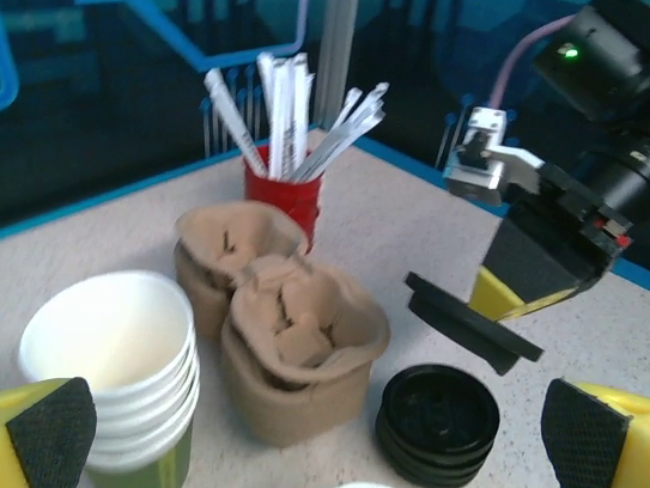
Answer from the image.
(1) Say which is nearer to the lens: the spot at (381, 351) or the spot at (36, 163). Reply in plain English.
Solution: The spot at (381, 351) is nearer.
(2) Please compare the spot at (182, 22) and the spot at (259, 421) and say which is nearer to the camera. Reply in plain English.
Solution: The spot at (259, 421), it seems.
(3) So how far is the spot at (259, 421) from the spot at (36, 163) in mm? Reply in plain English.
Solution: Straight line: 461 mm.
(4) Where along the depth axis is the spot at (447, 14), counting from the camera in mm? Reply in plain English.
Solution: Estimated at 720 mm.
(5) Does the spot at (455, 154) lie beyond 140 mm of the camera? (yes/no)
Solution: Yes
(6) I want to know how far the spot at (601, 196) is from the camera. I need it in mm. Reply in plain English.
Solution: The camera is 287 mm from the spot at (601, 196).
